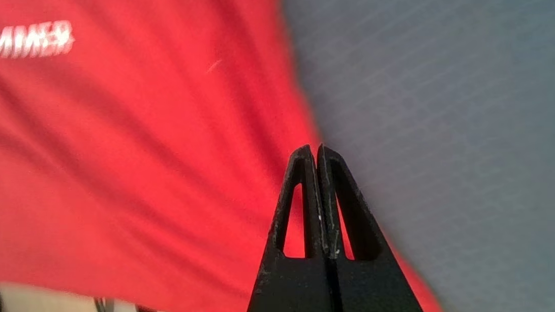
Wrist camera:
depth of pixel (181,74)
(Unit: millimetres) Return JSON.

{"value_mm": 173}

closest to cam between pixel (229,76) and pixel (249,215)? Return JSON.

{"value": "pixel (229,76)"}

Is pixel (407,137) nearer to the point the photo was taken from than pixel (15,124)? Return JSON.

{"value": true}

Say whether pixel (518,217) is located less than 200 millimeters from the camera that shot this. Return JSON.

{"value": true}

